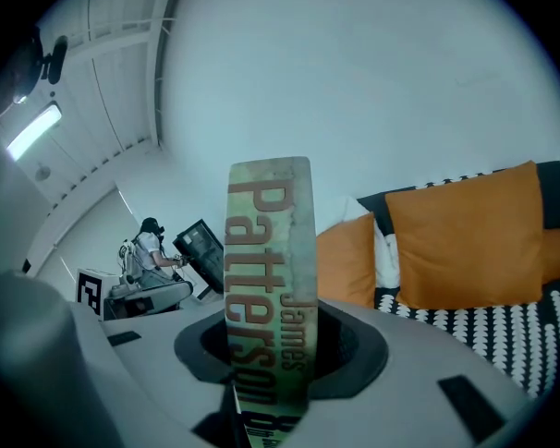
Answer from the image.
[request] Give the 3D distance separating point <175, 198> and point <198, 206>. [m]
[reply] about 0.432 meters
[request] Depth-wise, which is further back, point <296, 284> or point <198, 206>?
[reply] point <198, 206>
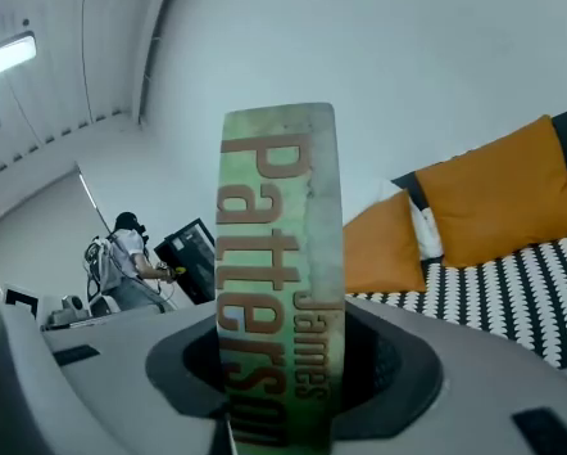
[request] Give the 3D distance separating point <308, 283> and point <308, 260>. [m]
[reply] about 0.008 meters
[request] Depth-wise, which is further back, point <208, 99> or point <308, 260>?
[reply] point <208, 99>
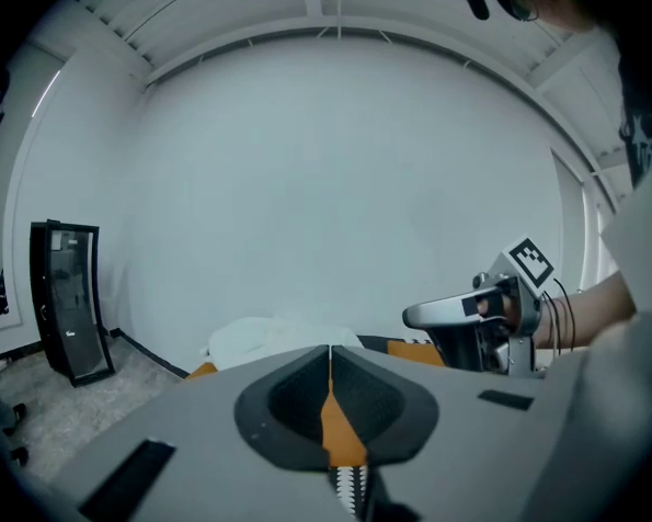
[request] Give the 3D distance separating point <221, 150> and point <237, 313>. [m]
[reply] about 0.714 meters
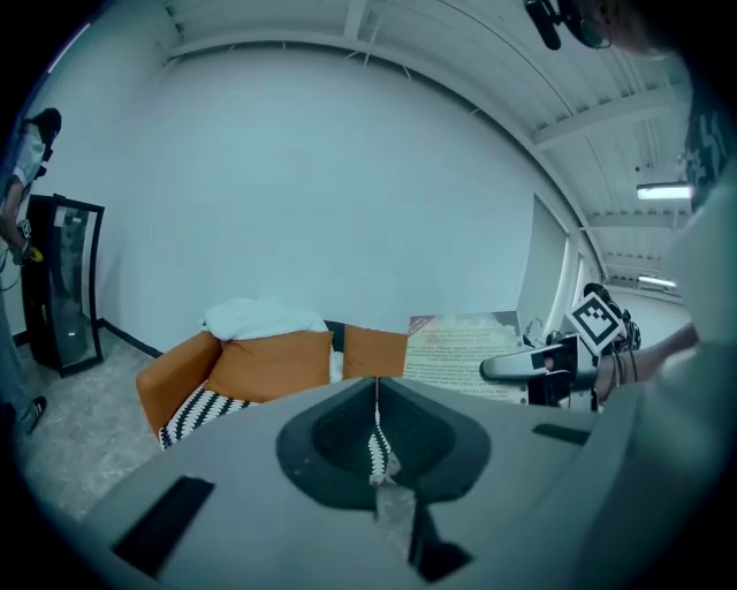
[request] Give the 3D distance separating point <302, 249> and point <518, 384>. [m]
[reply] about 1.025 meters
